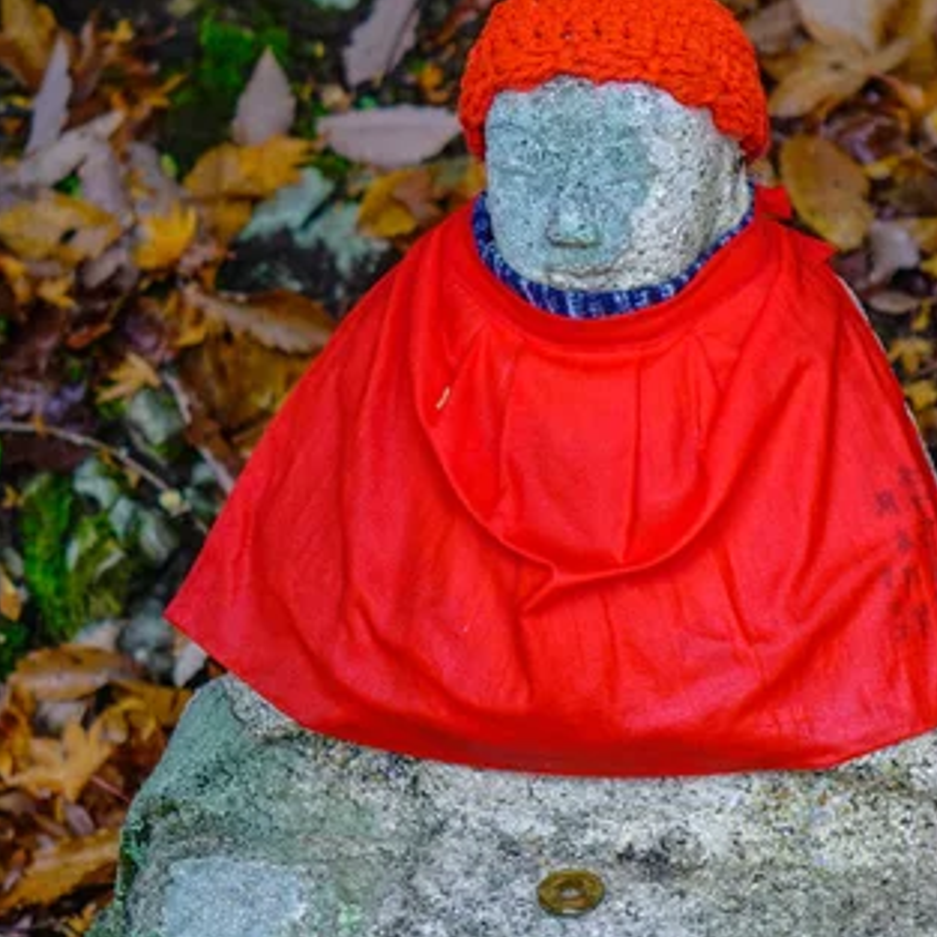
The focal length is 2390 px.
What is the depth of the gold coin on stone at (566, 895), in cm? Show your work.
Endpoints: (536, 892), (605, 892)
Real size ~ 7.0 cm
Size in the image = 605 - 536 = 69 px
Depth = focal length * real size / size in the image = 2390 * 7.0 / 69 = 242.5 cm
